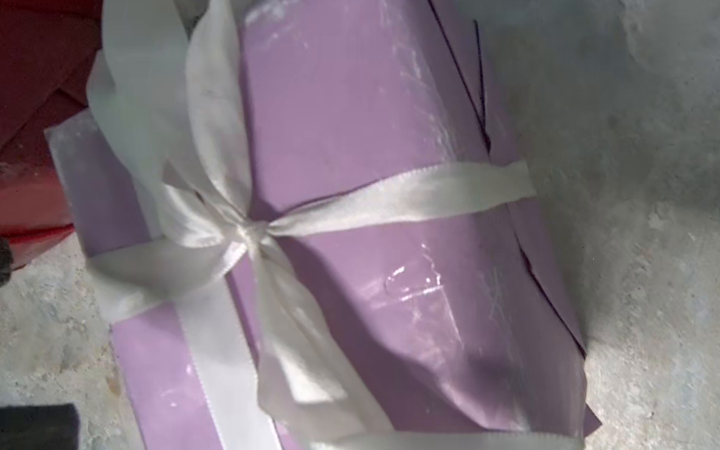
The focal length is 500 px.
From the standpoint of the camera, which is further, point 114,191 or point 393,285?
point 114,191

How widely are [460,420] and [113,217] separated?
4.79 inches

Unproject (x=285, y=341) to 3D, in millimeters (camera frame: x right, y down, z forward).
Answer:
(-17, 27, 132)

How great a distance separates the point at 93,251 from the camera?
0.177 metres

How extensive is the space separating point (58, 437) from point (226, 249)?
55 mm

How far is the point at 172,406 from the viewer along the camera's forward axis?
0.167 m

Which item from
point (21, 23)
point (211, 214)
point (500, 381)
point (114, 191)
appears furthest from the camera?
point (21, 23)

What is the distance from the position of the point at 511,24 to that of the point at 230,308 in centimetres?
13.4

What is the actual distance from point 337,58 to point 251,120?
0.030 meters

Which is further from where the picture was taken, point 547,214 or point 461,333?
point 547,214

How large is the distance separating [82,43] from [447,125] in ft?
0.661

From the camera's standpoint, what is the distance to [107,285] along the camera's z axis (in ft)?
0.569

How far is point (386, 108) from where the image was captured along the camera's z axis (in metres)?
0.118

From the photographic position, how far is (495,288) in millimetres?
113

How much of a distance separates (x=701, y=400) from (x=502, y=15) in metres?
0.149

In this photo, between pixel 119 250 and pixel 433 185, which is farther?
pixel 119 250

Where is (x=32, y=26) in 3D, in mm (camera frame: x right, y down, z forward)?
(-132, -77, 232)

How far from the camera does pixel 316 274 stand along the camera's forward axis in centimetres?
13.4

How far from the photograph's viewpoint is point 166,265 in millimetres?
161

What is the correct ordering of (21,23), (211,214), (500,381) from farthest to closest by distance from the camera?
(21,23)
(211,214)
(500,381)

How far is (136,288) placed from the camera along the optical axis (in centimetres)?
16.8

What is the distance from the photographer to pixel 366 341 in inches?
5.06

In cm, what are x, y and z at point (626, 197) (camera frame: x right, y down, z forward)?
(9.6, -0.9, 16.4)
